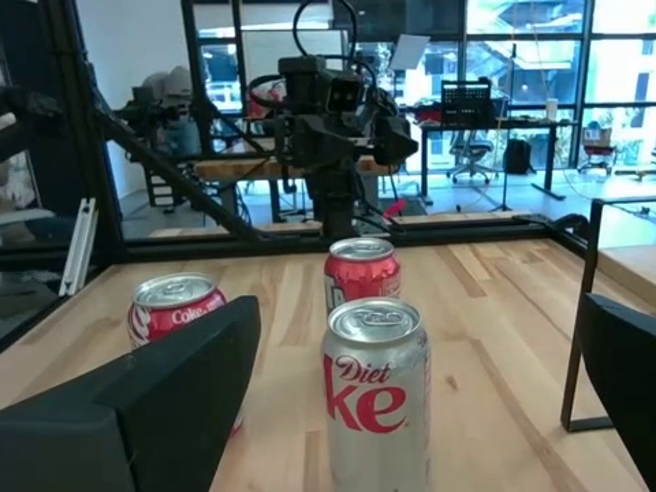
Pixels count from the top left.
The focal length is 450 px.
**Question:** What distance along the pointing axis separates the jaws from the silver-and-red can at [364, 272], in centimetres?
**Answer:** 22.9 cm

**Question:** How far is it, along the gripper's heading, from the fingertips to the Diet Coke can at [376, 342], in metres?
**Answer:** 0.105 m

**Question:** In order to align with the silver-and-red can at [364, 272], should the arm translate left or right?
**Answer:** Left

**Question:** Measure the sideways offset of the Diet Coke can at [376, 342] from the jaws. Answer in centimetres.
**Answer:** Left 1.6 cm

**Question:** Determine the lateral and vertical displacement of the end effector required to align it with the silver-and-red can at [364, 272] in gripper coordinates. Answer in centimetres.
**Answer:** Left 2.9 cm and down 9.0 cm

